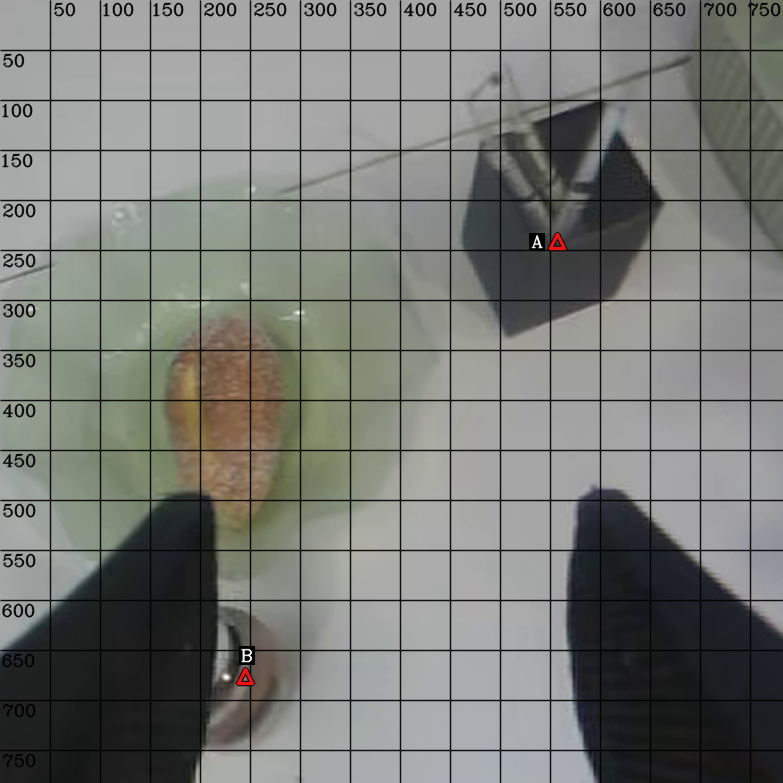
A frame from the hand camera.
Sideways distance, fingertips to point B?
5.4cm to the left
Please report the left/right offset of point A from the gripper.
9.5cm to the right
